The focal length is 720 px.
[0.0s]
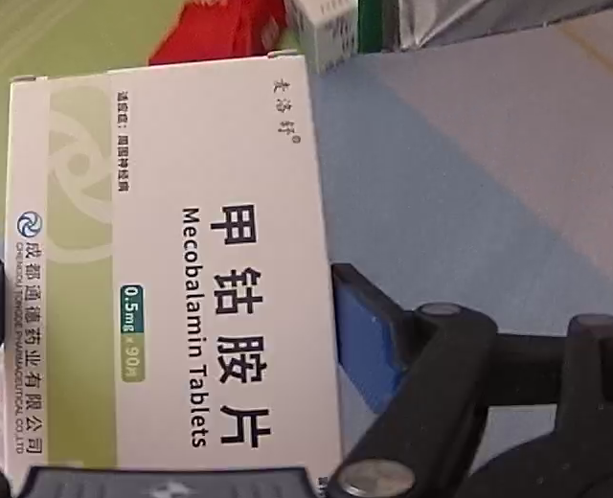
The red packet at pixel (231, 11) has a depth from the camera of 24.8 centimeters.
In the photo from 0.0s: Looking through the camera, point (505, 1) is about 16.0 centimeters away.
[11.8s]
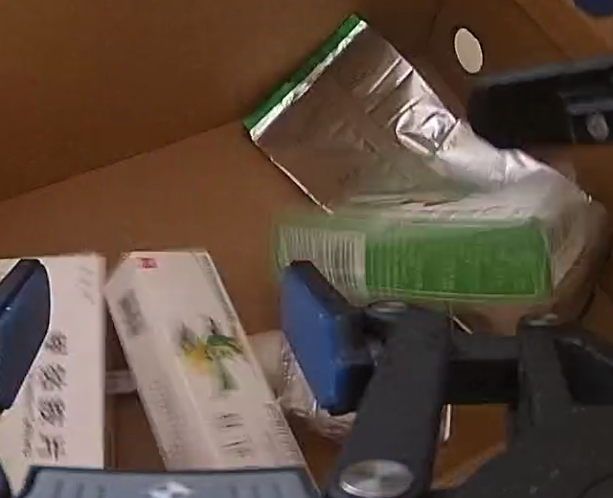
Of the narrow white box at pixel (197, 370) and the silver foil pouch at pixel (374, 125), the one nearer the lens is the narrow white box.
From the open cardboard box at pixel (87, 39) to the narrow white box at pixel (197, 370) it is 13.7 centimeters.
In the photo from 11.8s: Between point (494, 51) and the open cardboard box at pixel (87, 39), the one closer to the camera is the open cardboard box at pixel (87, 39).
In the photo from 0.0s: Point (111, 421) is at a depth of 13.3 centimeters.
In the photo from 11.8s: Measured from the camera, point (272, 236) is 33.6 centimeters away.
